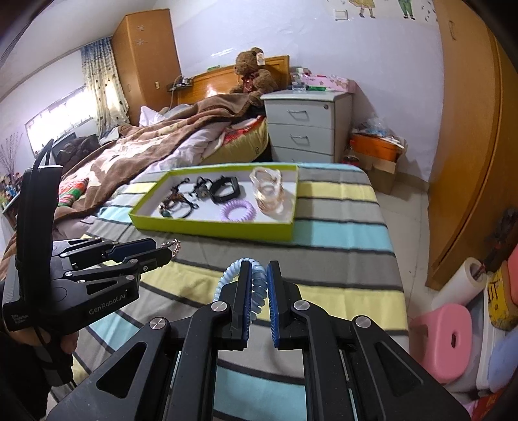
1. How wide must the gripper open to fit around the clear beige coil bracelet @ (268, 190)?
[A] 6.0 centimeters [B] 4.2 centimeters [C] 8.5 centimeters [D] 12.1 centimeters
B
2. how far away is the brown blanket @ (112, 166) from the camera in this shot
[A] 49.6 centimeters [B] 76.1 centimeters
B
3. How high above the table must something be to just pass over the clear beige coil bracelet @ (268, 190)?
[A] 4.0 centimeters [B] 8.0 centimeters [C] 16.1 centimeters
A
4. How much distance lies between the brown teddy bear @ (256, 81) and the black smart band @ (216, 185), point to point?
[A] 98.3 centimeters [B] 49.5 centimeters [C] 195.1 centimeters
A
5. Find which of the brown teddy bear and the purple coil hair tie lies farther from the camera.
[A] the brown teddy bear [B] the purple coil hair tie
A
